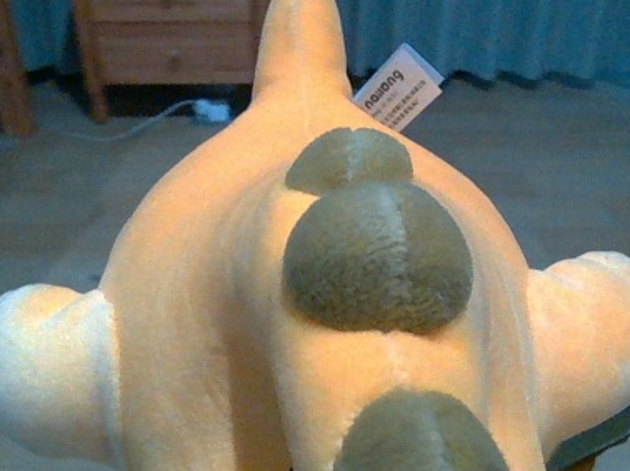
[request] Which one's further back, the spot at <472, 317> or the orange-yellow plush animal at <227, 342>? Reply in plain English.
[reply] The orange-yellow plush animal at <227, 342>, it's more distant.
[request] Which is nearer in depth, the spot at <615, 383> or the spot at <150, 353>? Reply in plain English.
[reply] The spot at <150, 353> is closest.
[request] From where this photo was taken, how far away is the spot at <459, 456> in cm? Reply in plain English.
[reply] Estimated at 6.1 cm.
